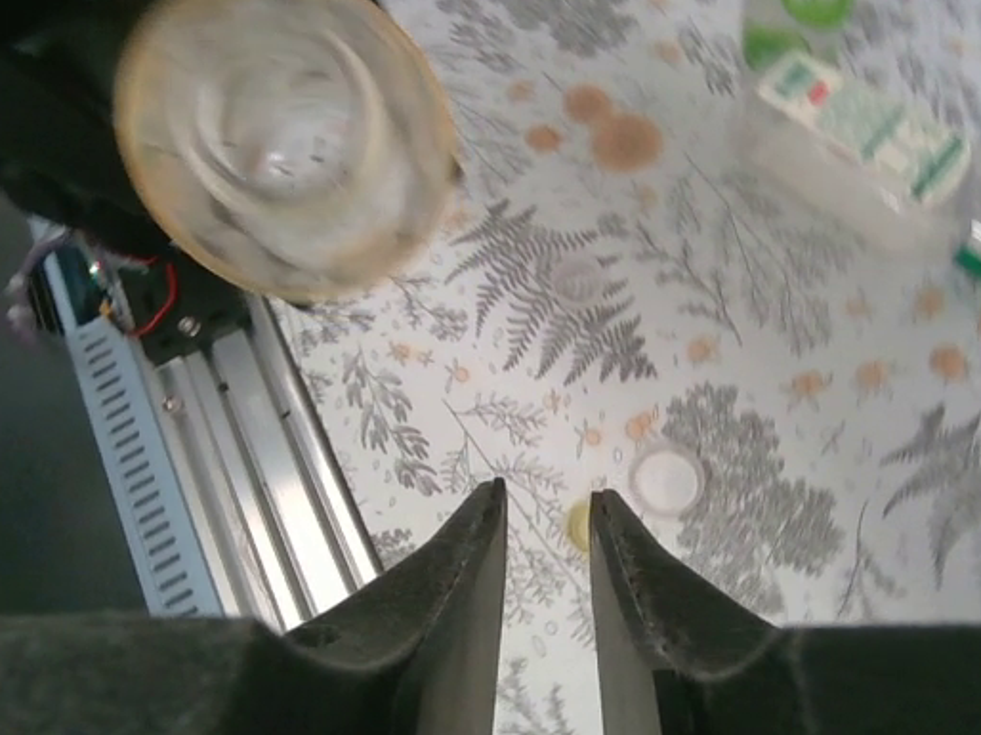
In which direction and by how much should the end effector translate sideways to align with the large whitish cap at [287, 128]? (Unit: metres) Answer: 0.049 m left
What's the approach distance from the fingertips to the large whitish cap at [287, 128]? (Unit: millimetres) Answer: 48 mm
